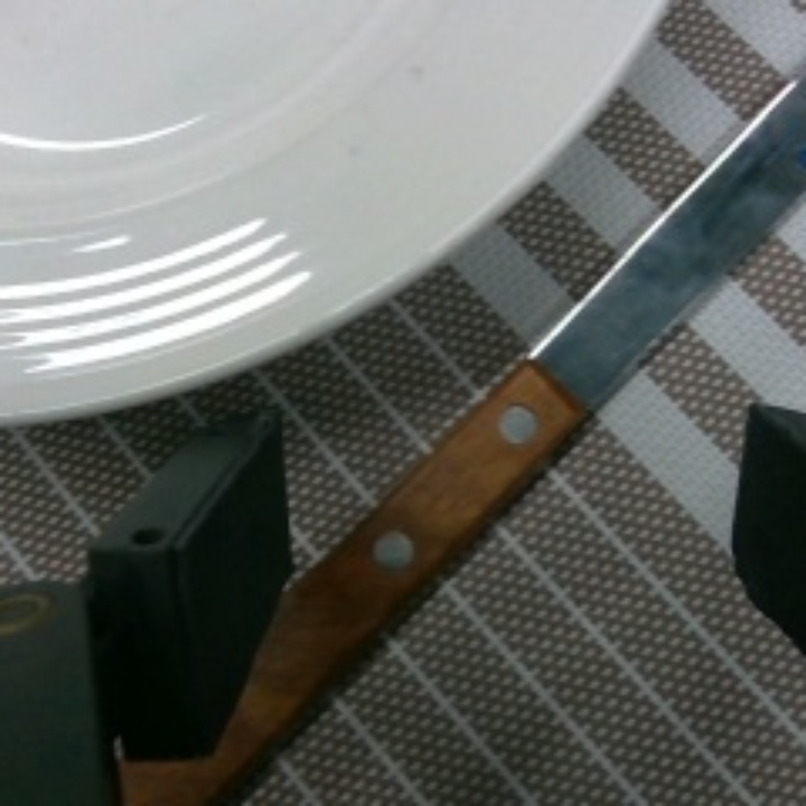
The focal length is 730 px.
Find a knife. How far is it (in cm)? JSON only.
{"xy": [364, 582], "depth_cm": 12.0}
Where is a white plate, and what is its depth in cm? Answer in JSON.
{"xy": [88, 193], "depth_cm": 11.9}
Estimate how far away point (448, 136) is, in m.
0.108
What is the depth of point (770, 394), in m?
0.124
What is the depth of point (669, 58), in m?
0.135
